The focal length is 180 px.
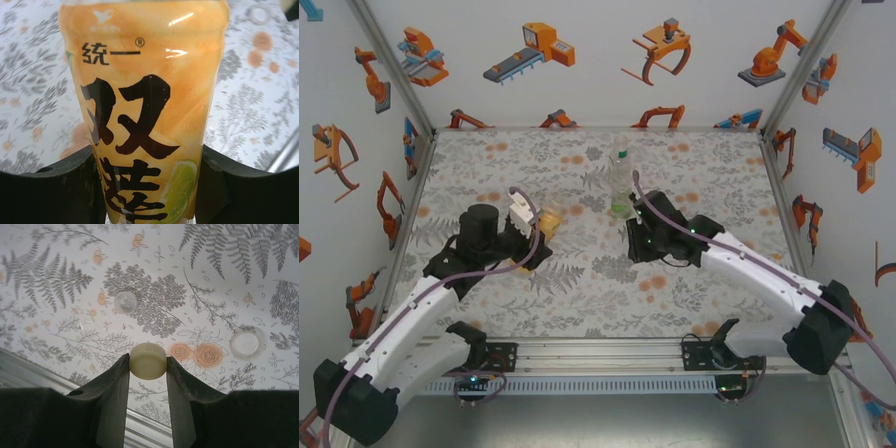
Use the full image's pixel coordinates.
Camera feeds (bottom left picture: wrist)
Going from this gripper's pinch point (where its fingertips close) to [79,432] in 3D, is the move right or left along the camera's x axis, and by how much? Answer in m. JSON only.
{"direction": "left", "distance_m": 0.018}

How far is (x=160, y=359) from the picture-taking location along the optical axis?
13.5cm

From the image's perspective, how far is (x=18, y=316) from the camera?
0.318 metres

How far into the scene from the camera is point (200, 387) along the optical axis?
82 mm

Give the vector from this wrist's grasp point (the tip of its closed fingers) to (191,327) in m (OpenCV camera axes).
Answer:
(0.060, -0.030, 0.114)

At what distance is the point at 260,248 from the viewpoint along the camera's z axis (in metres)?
0.219

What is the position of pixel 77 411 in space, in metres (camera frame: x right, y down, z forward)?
(-0.019, 0.020, 0.047)

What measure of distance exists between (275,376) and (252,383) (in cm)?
3.2

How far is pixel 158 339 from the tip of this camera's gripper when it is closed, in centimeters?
13.0

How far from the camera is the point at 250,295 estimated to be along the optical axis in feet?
0.773

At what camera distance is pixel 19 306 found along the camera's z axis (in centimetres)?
31.2

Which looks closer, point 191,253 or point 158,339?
point 191,253

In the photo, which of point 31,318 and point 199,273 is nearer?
point 199,273

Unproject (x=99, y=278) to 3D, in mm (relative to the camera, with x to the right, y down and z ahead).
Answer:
(-74, -84, 269)

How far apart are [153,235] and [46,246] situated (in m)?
0.162

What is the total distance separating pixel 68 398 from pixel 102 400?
0.023 meters

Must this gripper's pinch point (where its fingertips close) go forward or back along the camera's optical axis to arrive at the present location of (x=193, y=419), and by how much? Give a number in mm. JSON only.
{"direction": "back", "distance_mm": 91}

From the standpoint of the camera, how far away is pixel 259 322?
242mm

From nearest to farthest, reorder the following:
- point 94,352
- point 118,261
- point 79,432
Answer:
point 79,432, point 118,261, point 94,352

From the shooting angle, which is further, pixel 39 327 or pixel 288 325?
pixel 39 327

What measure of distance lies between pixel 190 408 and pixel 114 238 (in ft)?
0.827

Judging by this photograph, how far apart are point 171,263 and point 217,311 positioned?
0.292ft

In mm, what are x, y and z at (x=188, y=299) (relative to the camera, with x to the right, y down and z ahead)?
(52, -49, 253)

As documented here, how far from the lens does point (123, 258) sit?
0.835ft

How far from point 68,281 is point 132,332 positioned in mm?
127

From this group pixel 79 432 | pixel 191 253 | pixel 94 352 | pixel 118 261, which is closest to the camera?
pixel 79 432

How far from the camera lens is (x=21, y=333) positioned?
0.328 m
